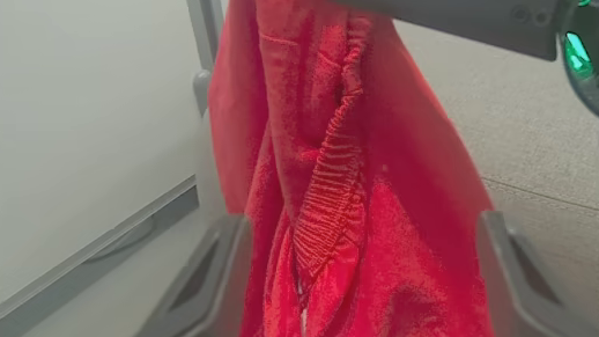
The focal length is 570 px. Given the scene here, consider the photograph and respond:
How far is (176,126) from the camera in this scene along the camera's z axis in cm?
93.1

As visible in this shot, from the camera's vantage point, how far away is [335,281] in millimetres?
219

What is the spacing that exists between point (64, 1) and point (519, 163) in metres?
0.580

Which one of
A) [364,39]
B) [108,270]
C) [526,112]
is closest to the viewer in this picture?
[364,39]

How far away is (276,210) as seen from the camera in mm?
220

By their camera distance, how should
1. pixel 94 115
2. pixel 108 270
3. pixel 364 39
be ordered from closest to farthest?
1. pixel 364 39
2. pixel 94 115
3. pixel 108 270

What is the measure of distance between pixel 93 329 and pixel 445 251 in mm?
715

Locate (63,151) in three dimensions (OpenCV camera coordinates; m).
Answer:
(-0.308, -0.022, 0.790)

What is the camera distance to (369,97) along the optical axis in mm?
202

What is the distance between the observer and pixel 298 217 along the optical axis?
21.5 cm

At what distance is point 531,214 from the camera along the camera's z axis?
41.7 centimetres

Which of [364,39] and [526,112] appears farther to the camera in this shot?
[526,112]

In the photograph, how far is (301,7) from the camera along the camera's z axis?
188mm

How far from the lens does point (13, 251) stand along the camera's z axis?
2.555 ft

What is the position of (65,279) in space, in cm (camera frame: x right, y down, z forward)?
(-34.9, 16.8, 90.8)

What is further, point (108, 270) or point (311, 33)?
point (108, 270)

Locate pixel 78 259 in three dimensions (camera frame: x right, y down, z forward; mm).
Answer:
(-313, 131, 861)

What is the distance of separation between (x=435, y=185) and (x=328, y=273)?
5.3 cm

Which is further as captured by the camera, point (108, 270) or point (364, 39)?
point (108, 270)

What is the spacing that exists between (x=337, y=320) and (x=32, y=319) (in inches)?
29.59

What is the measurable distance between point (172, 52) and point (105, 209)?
25.0cm

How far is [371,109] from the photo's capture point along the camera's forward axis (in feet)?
0.668

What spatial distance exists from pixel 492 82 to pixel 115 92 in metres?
0.538
